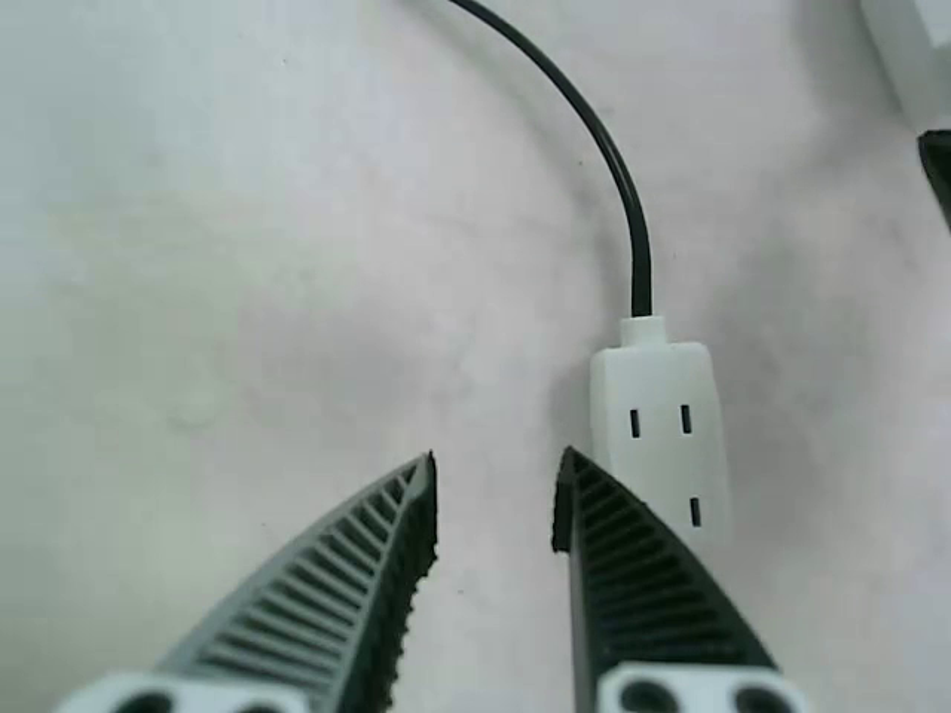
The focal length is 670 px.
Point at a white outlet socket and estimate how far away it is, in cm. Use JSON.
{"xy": [660, 447], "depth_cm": 15.7}
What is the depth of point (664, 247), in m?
0.176
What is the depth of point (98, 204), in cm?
18.9
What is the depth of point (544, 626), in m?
0.178
